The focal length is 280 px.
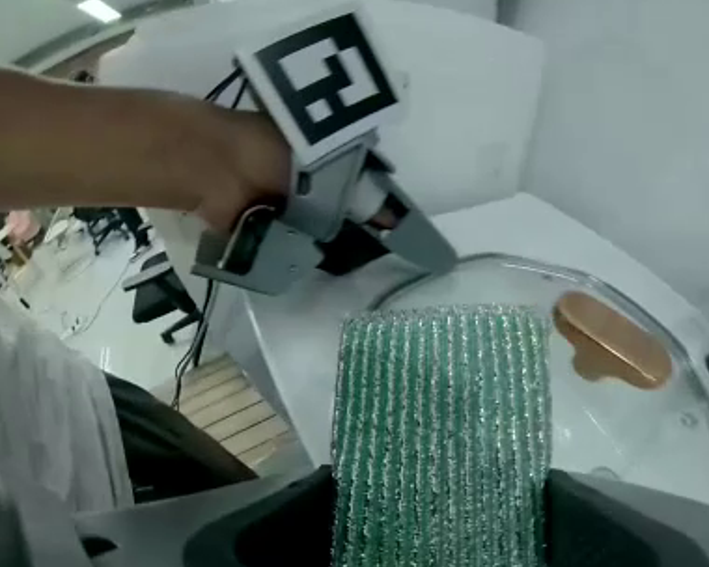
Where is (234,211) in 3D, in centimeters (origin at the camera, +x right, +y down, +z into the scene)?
(-7.0, -4.2, 16.7)

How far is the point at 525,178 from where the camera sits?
41.1 cm

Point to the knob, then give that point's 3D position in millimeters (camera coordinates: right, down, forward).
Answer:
[614,342], at (129, 26, 100)

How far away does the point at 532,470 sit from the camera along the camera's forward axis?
57 mm

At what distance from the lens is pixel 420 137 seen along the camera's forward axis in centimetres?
32.3

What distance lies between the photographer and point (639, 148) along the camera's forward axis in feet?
0.752

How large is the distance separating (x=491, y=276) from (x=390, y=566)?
0.253 meters

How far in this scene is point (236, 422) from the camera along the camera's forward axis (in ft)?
3.499

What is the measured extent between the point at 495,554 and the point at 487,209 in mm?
382

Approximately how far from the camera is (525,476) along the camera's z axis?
0.187 feet

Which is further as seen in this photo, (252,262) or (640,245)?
(640,245)

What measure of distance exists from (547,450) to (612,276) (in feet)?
0.985

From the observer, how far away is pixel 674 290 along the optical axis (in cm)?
21.6

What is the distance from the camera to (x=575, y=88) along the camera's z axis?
11.14 inches

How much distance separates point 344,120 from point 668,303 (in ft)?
1.214

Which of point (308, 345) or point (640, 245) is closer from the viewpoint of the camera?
point (308, 345)

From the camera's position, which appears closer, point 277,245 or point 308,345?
point 277,245

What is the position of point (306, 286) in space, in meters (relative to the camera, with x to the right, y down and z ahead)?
(-0.043, 0.002, 0.261)
